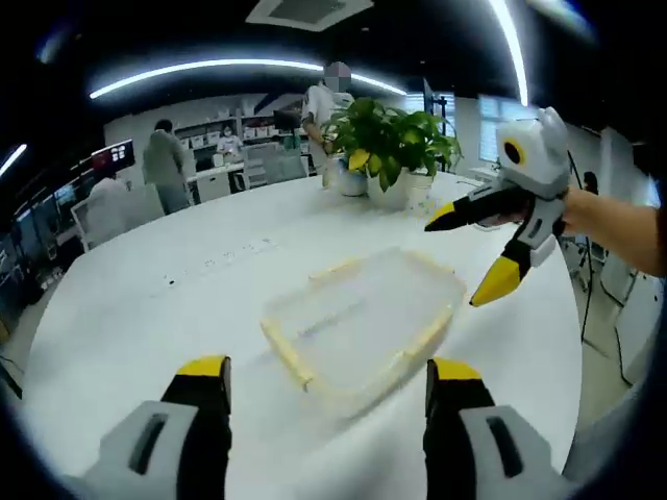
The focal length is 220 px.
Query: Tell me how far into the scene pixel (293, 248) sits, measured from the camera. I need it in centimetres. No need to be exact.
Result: Pixel (293, 248) sits about 41 cm away.
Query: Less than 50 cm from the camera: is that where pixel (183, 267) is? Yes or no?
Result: yes
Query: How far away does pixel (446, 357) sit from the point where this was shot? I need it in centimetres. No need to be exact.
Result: It's roughly 19 cm from the lens.
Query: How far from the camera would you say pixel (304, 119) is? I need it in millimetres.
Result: Depth: 1293 mm.
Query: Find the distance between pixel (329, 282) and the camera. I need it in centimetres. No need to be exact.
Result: About 21 cm.
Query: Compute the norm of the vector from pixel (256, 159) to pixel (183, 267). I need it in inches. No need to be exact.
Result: Roughly 97 in in a straight line.
